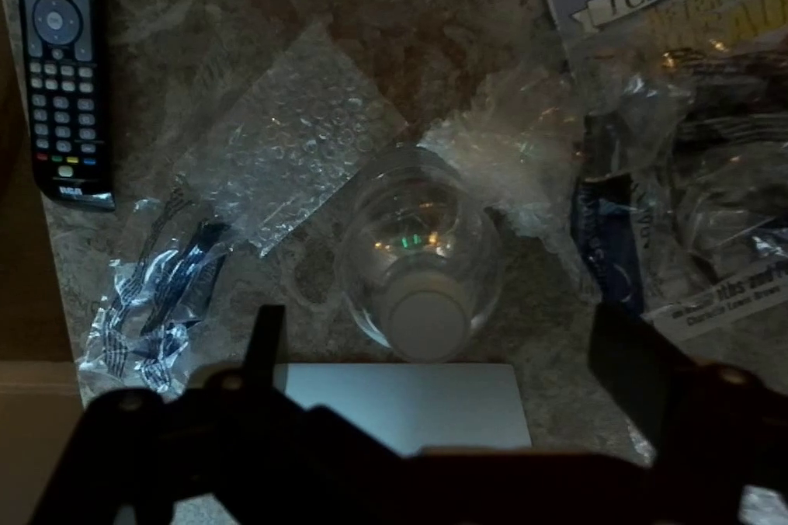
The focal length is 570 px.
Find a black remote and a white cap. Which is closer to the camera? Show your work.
Black remote: pixel (61, 15), depth ≈ 32.1 cm
White cap: pixel (427, 302), depth ≈ 17.4 cm
Depths: 17.4 < 32.1
Closer to the camera: white cap
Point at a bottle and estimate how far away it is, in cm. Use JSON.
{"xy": [420, 248], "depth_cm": 20.2}
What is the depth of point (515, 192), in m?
0.287
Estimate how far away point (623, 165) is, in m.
0.274
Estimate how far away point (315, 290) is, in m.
0.391
